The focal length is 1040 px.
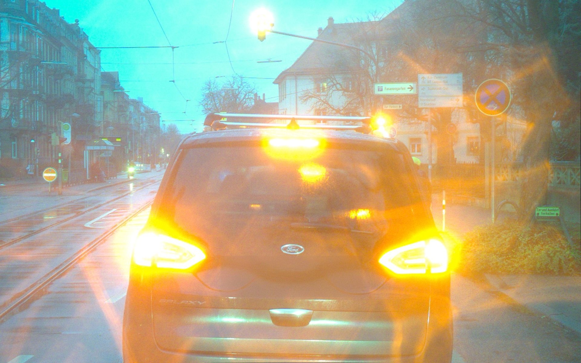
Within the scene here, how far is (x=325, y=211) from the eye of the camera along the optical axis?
17.0 feet

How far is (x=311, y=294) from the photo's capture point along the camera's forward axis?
5.11m

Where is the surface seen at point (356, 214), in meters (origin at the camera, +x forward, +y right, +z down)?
(5.20, 0.34, 0.18)

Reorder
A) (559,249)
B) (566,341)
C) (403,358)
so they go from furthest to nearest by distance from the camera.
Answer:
(559,249), (566,341), (403,358)

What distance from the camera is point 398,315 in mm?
5172

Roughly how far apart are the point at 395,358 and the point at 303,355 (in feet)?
1.48

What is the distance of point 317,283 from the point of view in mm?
5166

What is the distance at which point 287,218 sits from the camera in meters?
5.22

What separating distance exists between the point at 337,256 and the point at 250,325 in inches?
22.0

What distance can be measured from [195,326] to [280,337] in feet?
1.42

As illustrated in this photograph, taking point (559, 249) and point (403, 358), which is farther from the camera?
point (559, 249)

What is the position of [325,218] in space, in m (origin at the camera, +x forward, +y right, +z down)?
(5.29, 0.19, 0.21)

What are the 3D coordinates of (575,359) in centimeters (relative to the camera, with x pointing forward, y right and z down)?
(860, 238, 150)

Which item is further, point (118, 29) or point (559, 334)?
point (118, 29)

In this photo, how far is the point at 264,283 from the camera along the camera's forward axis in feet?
16.9

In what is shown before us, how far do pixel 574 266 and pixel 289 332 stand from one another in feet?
31.5

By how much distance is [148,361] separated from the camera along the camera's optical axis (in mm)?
5147

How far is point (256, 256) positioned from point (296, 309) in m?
0.33

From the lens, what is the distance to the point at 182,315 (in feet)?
17.0

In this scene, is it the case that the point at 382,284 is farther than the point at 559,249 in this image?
No

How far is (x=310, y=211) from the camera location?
520 cm

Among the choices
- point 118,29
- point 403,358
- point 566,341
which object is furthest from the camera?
point 118,29

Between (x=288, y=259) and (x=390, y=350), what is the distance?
677mm
